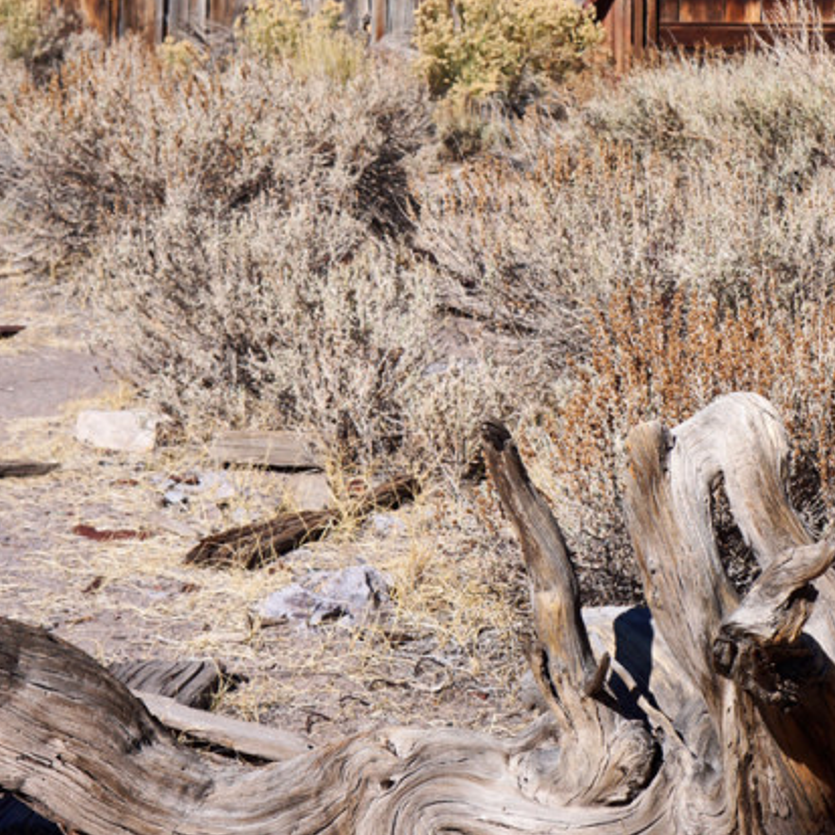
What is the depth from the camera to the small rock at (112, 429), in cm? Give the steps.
Edge pixels: (74, 427), (158, 433)
True size across the view ≈ 31.2 cm
Size in the image = √((158 − 74)² + (433 − 427)²) = 84 px
Focal length ≈ 1610 px
Distance from the camera = focal length × true size ÷ size in the image = 1610 × 31.2 ÷ 84 = 598.0 cm
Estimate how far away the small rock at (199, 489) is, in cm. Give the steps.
Edge pixels: (161, 491), (236, 489)
True size across the view ≈ 25.4 cm
Size in the image = √((236 − 161)² + (491 − 489)²) = 75 px
Distance from the camera = focal length × true size ÷ size in the image = 1610 × 25.4 ÷ 75 = 545.3 cm
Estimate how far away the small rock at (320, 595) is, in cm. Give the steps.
Edge pixels: (251, 608), (390, 599)
True size across the view ≈ 37.2 cm
Size in the image = √((390 − 251)² + (608 − 599)²) = 139 px
Distance from the camera = focal length × true size ÷ size in the image = 1610 × 37.2 ÷ 139 = 430.9 cm
